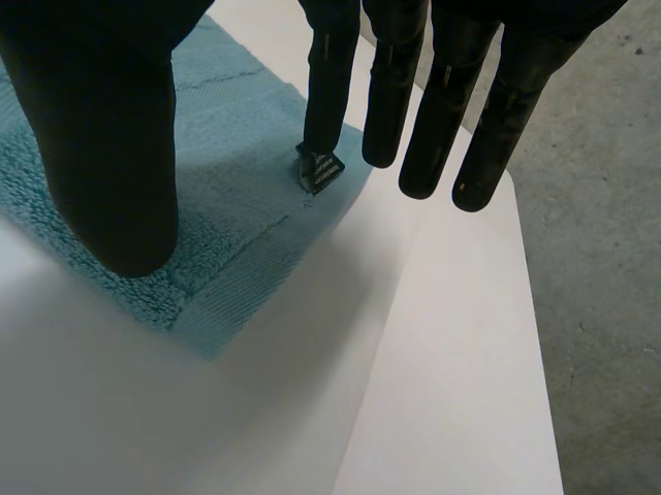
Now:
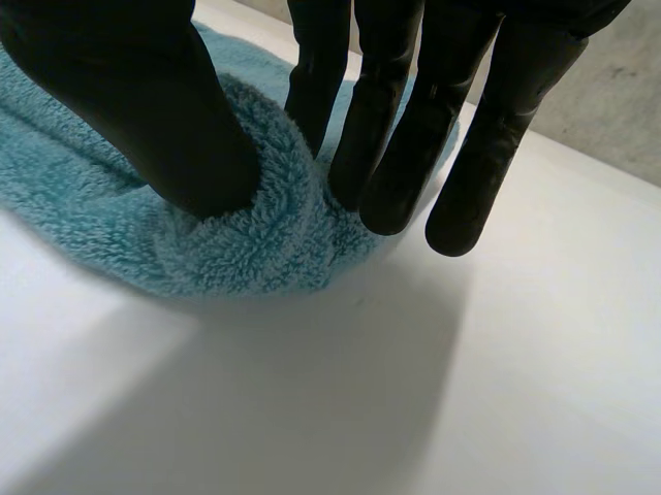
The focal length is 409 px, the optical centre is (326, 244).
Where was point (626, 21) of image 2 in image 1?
out of view
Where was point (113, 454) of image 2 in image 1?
out of view
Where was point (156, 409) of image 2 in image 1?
out of view
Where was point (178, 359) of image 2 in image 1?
out of view
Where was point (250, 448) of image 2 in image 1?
out of view
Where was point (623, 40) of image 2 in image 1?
out of view
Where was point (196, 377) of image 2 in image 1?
out of view
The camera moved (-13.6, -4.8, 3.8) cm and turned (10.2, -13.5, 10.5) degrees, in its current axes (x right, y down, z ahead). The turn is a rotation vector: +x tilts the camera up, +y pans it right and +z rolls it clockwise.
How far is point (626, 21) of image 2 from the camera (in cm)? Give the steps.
Match in image 1: out of view, so can't triangulate
Estimated depth ≈ 50.0 cm
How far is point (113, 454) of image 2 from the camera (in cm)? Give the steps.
Match in image 1: out of view, so can't triangulate
Estimated depth ≈ 20.8 cm
